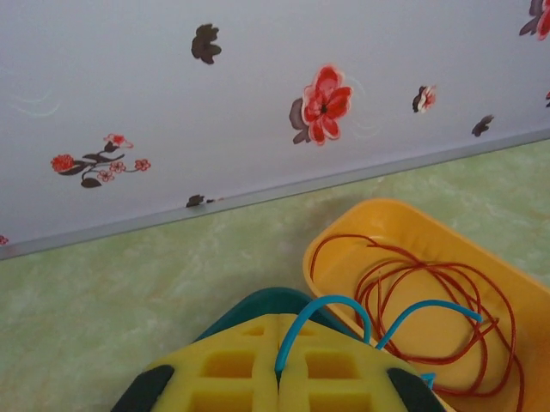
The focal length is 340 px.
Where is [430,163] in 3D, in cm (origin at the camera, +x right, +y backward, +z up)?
(25.1, -54.2, 6.8)

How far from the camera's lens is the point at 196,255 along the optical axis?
1.459 feet

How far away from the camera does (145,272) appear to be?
0.432 metres

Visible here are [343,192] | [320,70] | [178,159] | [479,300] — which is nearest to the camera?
[479,300]

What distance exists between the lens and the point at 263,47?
383mm

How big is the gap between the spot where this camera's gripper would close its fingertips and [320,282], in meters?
0.312

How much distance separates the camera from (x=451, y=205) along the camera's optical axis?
47.8 cm

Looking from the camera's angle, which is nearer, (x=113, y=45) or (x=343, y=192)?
(x=113, y=45)

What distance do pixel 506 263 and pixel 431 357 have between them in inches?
4.78

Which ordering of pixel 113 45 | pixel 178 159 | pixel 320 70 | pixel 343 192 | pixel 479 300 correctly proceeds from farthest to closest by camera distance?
pixel 343 192 → pixel 178 159 → pixel 320 70 → pixel 479 300 → pixel 113 45

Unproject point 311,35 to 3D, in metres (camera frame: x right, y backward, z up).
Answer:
(0.042, -0.386, 0.196)

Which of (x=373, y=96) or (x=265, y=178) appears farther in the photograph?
(x=265, y=178)

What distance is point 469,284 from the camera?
379mm

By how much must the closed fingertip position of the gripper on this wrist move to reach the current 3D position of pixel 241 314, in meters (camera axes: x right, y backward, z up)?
(-0.033, -0.232, -0.076)

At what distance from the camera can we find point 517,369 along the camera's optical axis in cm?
32.9

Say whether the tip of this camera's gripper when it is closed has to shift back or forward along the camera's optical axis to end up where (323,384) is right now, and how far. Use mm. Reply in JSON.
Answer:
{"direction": "back", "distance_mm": 37}

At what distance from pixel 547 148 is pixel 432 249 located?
1.085 ft

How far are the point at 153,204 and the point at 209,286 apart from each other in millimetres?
170

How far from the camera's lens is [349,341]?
73mm

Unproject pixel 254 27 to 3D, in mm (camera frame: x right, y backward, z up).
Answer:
(-22, -366, 194)

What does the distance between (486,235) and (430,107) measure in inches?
7.98

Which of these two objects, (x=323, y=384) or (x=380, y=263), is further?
(x=380, y=263)

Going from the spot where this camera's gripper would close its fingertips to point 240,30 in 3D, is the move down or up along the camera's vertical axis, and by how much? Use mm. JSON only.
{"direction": "up", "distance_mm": 220}

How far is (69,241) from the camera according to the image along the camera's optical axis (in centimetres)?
48.6

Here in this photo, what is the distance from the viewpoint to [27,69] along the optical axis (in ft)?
1.116

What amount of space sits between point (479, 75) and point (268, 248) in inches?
15.46

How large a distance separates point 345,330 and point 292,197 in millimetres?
237
